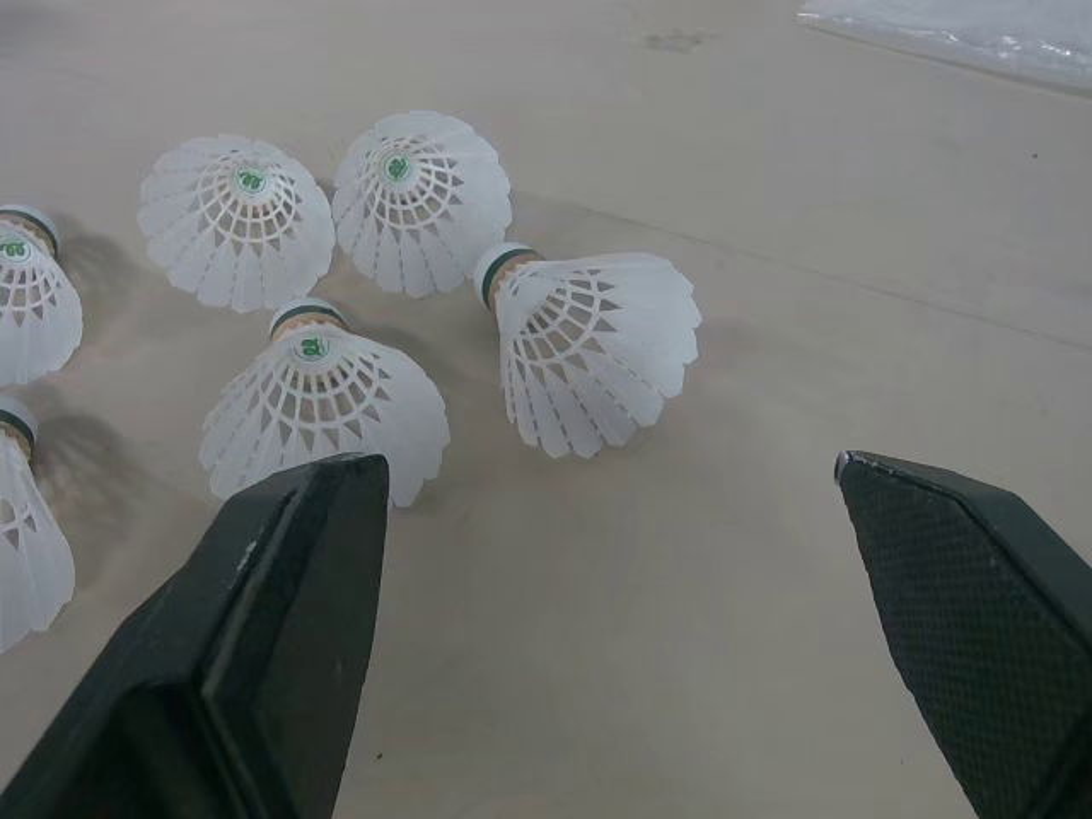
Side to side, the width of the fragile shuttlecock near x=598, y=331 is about 5.6 centimetres.
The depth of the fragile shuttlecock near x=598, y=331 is 19.6 centimetres.
